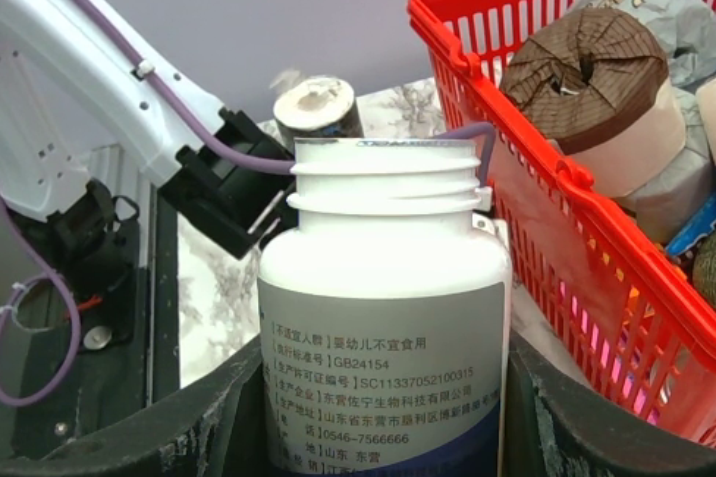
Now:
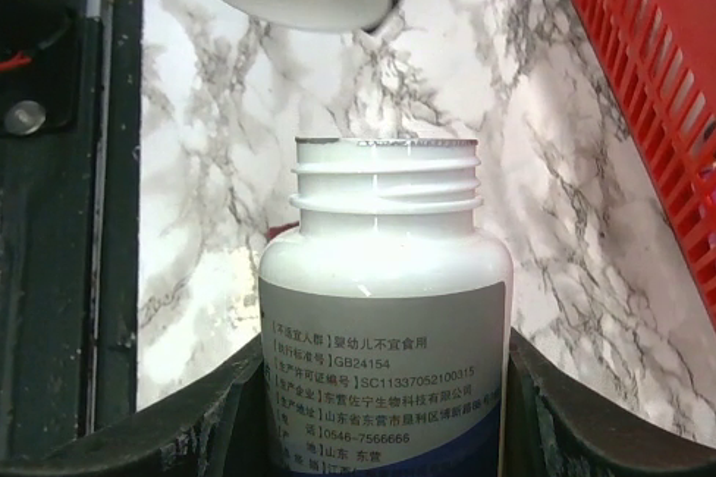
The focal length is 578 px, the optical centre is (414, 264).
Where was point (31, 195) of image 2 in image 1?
[101, 390]
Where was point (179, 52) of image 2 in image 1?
[204, 279]
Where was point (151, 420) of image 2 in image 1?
on the gripper
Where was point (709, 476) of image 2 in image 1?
on the gripper
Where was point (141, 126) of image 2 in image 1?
[179, 332]
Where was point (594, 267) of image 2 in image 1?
hidden
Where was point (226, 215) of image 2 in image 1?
hidden
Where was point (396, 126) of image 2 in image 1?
hidden
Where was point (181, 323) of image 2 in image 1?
hidden
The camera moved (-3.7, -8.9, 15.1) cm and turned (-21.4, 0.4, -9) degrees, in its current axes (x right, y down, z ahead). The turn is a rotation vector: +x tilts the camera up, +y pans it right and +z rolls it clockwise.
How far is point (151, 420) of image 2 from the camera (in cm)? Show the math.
Same point in image 1: it moves with the camera, so can't triangulate
Depth ≈ 8.8 cm
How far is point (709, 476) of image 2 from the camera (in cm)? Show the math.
Same point in image 1: it moves with the camera, so can't triangulate
Depth ≈ 4.2 cm
